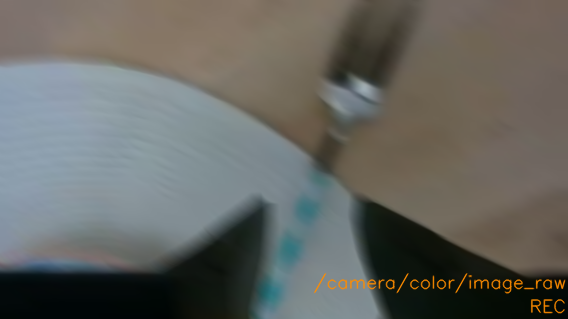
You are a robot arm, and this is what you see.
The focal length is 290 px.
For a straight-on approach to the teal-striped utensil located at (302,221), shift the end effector 0.1 inches to the left and 0.9 inches down.
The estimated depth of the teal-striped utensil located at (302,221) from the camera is 5.7 inches.
